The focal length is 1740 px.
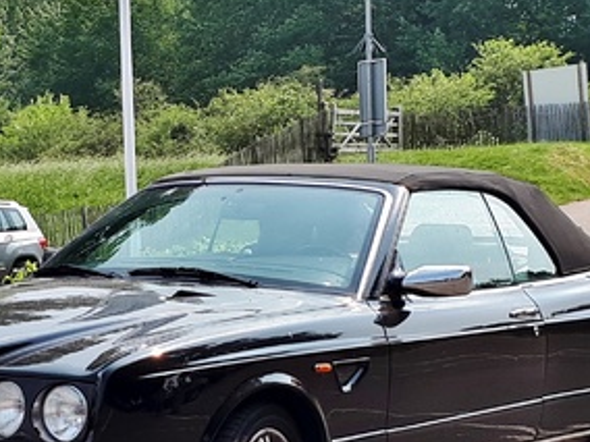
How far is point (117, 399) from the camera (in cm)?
569

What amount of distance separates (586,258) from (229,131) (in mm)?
56399

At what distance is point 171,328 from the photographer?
6110 millimetres

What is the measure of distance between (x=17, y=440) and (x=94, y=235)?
2171mm

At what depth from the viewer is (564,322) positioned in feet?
26.7

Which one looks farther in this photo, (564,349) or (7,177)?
(7,177)

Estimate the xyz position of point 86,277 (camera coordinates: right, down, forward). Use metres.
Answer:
(-0.89, 0.24, 7.34)

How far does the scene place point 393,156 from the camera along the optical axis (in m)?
52.1

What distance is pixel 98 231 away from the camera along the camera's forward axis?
782cm

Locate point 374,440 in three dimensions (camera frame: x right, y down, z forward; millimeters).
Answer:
(310, 854, 6772)

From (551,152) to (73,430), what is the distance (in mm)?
45588

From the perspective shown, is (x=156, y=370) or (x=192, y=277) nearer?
(x=156, y=370)

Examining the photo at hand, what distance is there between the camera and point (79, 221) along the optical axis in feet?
139

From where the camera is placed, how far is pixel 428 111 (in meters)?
60.8

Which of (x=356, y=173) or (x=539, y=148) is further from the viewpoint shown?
(x=539, y=148)

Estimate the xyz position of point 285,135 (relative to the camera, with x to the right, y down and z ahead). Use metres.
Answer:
(-0.29, -2.57, 52.80)

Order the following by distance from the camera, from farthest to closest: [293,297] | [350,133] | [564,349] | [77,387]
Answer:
1. [350,133]
2. [564,349]
3. [293,297]
4. [77,387]

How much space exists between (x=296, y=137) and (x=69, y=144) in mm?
28346

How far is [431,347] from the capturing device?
23.5 ft

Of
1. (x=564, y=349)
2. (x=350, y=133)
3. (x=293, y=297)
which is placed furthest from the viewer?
(x=350, y=133)

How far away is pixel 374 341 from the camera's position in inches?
269

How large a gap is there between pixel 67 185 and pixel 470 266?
49.6 m

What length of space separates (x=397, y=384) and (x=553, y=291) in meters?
1.54
